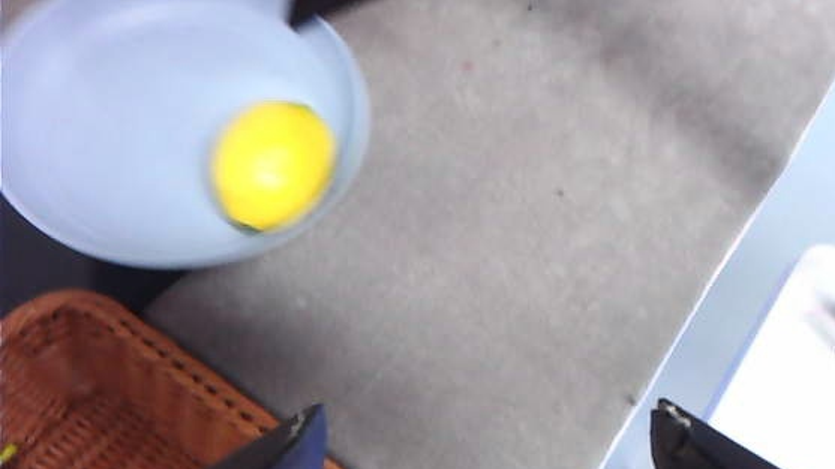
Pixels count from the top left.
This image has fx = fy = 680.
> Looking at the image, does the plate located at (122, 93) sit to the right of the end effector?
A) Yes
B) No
B
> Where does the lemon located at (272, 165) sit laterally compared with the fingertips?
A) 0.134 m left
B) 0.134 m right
A
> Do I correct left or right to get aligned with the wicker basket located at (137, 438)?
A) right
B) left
B
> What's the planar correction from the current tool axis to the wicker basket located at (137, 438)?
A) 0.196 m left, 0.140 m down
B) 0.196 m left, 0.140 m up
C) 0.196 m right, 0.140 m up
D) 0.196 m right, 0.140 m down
A
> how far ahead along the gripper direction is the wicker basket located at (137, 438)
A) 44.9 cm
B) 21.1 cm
B
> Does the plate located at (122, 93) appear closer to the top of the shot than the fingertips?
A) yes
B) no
A
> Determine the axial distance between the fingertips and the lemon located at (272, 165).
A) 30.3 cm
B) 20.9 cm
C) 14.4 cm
A
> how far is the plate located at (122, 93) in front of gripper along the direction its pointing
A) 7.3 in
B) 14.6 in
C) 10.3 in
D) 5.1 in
B
